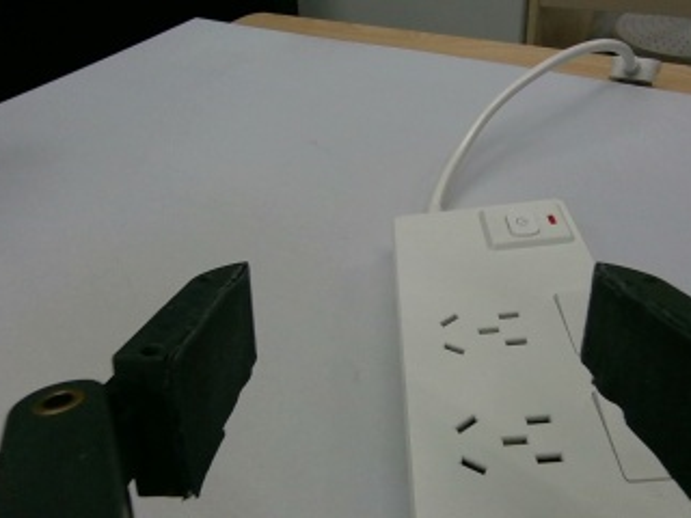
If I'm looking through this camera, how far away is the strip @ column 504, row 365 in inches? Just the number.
6.5

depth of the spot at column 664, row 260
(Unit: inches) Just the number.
8.5

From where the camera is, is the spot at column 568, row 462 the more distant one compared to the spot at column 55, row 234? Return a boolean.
false

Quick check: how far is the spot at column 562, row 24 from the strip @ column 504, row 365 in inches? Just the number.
64.5

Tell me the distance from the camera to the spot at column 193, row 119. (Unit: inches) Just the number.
16.2

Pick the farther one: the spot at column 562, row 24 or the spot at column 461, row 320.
spot at column 562, row 24

